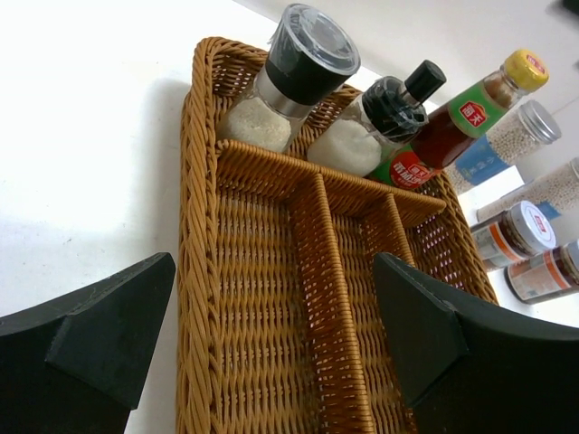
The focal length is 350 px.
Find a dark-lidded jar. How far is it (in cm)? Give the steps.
Position in the image: (519, 232)
Edges: (503, 212), (524, 259)
Span in the image = sqrt((524 - 503)^2 + (259 - 212)^2) = 51 px
Actual span ≈ 5.8 cm
Distance = focal length * actual span / span in the image = 350 * 5.8 / 51 = 39.8 cm
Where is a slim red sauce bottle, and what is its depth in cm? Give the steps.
Position in the image: (467, 117)
Edges: (444, 105), (474, 140)
Span in the image = sqrt((474 - 444)^2 + (140 - 105)^2) = 46 px
Actual span ≈ 4.0 cm
Distance = focal length * actual span / span in the image = 350 * 4.0 / 46 = 30.4 cm
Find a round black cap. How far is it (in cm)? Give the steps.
Position in the image: (427, 77)
Edges: (414, 71), (434, 91)
Span in the image = sqrt((434 - 414)^2 + (91 - 71)^2) = 28 px
Actual span ≈ 2.3 cm
Distance = focal length * actual span / span in the image = 350 * 2.3 / 28 = 28.7 cm
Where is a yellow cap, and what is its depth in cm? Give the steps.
Position in the image: (526, 68)
Edges: (511, 54), (542, 85)
Span in the image = sqrt((542 - 511)^2 + (85 - 54)^2) = 44 px
Actual span ≈ 3.2 cm
Distance = focal length * actual span / span in the image = 350 * 3.2 / 44 = 25.5 cm
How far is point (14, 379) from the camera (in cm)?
6.4
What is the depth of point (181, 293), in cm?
24.0
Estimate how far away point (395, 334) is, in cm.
11.8
